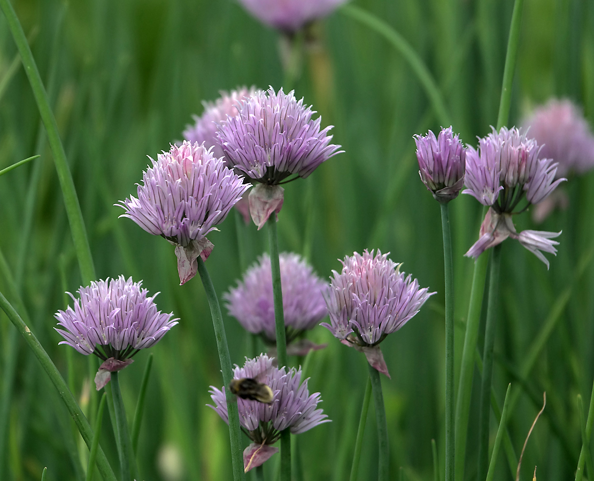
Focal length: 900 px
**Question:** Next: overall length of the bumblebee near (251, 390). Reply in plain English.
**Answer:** Probably 0.013 metres.

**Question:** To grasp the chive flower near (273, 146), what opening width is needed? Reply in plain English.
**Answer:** Around 0.036 metres across.

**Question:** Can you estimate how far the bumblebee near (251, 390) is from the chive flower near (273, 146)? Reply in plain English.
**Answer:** Somewhere around 0.071 metres.

